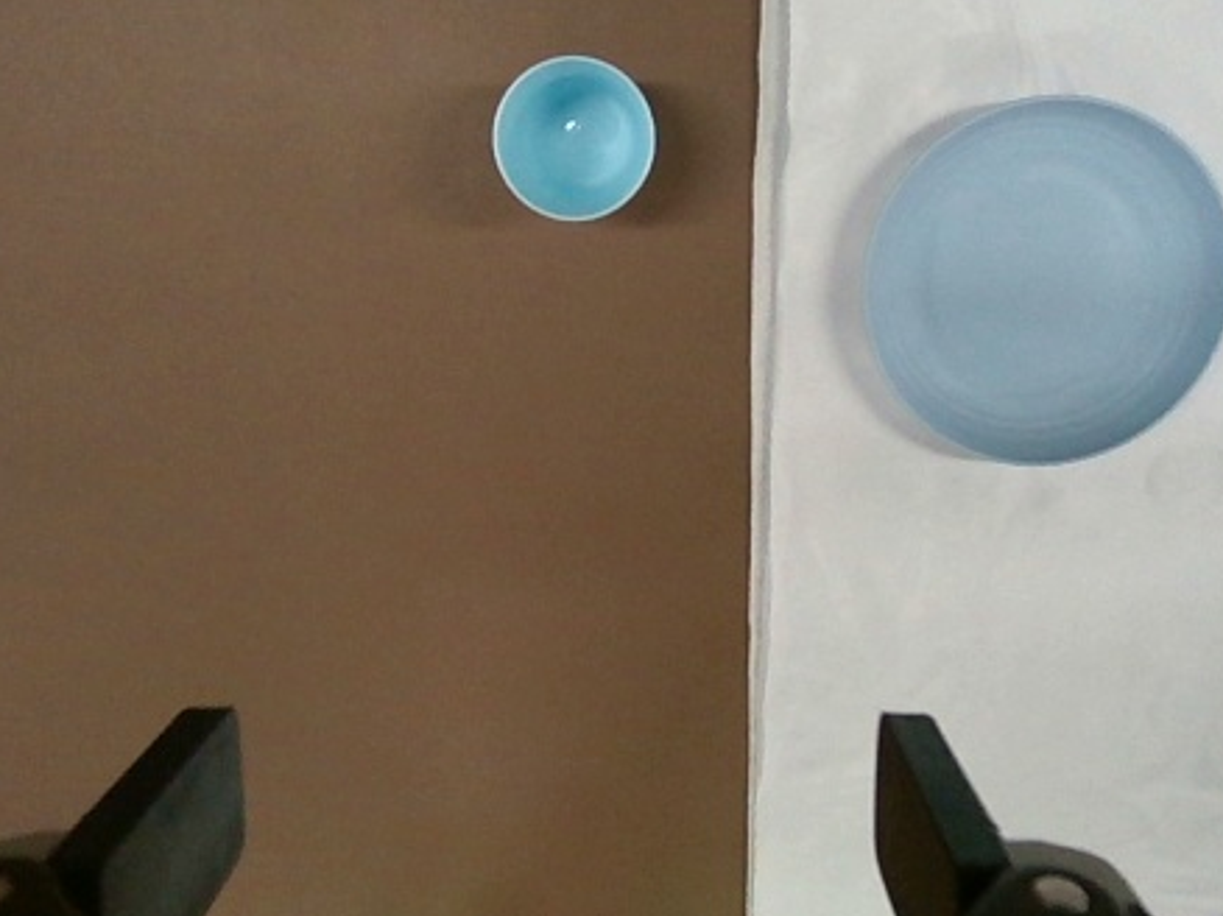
Measured across, the blue plate located at x=1048, y=269 comes to 7.9 inches.
The distance between the camera and the blue plate located at x=1048, y=269 comes out to 23.2 inches.
